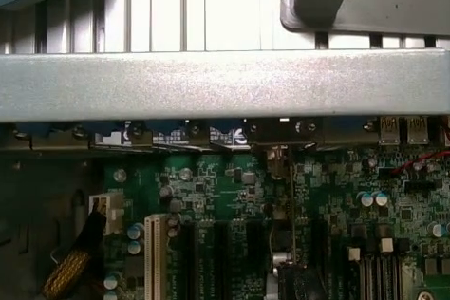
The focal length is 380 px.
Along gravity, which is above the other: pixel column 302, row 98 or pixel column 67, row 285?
pixel column 302, row 98
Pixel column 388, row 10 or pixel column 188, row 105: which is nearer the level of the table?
pixel column 388, row 10
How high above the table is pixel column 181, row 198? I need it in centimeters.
1.6
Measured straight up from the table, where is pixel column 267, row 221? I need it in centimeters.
1.6
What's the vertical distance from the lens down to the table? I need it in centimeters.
25.7
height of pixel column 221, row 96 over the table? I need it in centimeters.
16.7
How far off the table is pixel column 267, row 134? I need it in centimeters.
12.6
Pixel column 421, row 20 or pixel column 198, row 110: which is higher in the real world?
pixel column 198, row 110
